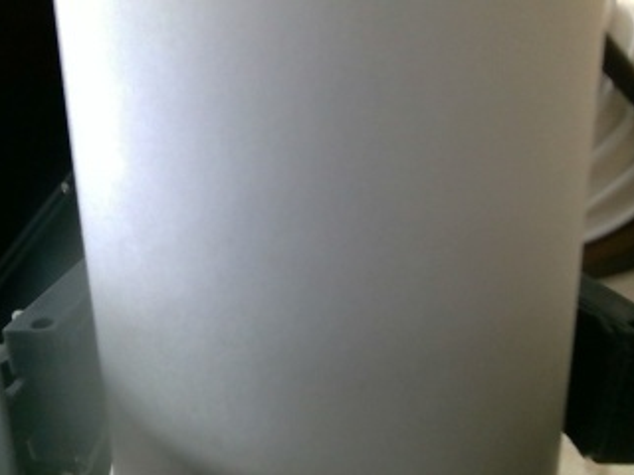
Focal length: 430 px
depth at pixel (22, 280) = 101.7 cm
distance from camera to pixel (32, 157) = 104.7 cm
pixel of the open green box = not found
